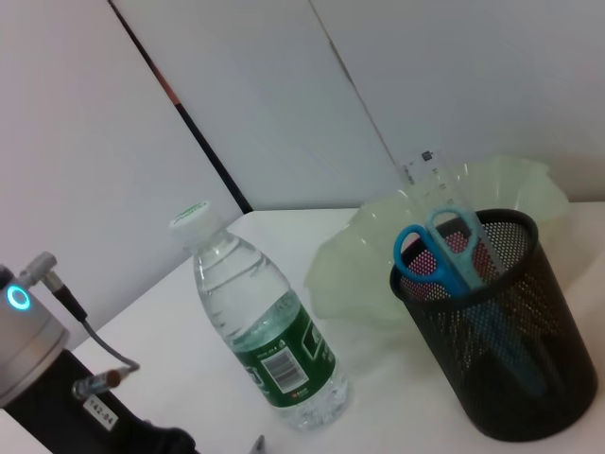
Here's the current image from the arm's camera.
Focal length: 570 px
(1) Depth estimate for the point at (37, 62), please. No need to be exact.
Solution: 80 cm
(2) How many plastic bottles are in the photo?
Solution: There is one plastic bottle.
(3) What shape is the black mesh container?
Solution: The black mesh container is roughly cylindrical, with a round opening.
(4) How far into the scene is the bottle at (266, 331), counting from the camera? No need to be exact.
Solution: 38 cm
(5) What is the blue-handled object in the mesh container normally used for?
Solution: It is normally used for cutting things such as paper.
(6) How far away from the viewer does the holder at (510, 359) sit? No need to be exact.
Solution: 30 cm
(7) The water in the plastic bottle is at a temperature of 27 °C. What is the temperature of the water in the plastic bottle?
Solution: The water in the plastic bottle is at 27 °C.
